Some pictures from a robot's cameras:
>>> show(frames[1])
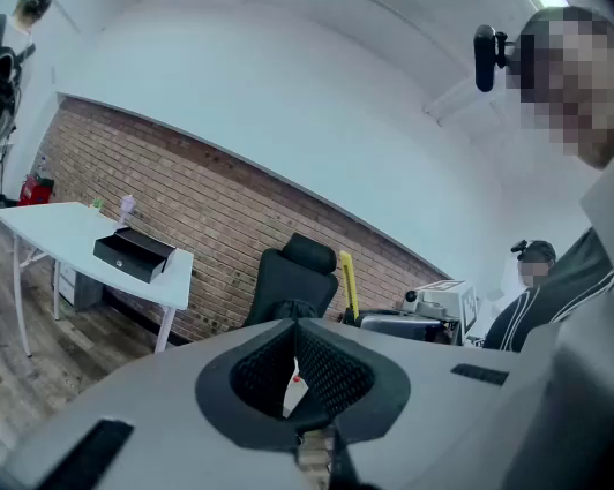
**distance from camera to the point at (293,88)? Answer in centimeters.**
Roughly 94 centimetres from the viewpoint.

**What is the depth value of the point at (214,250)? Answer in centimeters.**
That's 102 centimetres.

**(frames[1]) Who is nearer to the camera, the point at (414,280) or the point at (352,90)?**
The point at (352,90) is closer.

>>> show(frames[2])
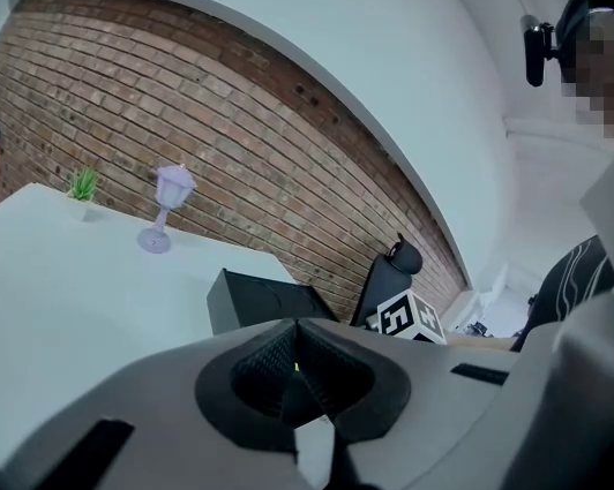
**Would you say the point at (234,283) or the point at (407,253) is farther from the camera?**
I think the point at (407,253).

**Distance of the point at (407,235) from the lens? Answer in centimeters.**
Depth: 107 centimetres.

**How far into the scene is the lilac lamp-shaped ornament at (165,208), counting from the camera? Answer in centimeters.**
The camera is 27 centimetres from the lilac lamp-shaped ornament at (165,208).

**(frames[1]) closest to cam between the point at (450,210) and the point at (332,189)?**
That would be the point at (332,189).

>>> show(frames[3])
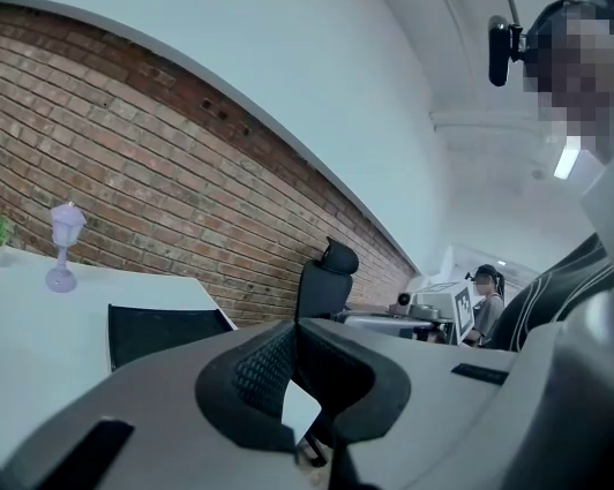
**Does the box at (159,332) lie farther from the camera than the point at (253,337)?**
Yes.

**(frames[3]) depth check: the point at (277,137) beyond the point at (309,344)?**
Yes.

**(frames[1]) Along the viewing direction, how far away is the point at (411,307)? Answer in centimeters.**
Maybe 23 centimetres.

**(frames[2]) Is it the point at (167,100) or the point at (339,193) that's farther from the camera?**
The point at (339,193) is further away.

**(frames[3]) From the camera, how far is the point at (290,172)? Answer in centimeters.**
The point at (290,172) sits about 78 centimetres away.

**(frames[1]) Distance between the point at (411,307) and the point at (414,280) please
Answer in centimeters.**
I get 151 centimetres.

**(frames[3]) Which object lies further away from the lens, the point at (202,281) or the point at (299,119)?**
The point at (202,281), I'd say.

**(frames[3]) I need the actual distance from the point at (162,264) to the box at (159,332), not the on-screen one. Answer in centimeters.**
Around 46 centimetres, point to point.

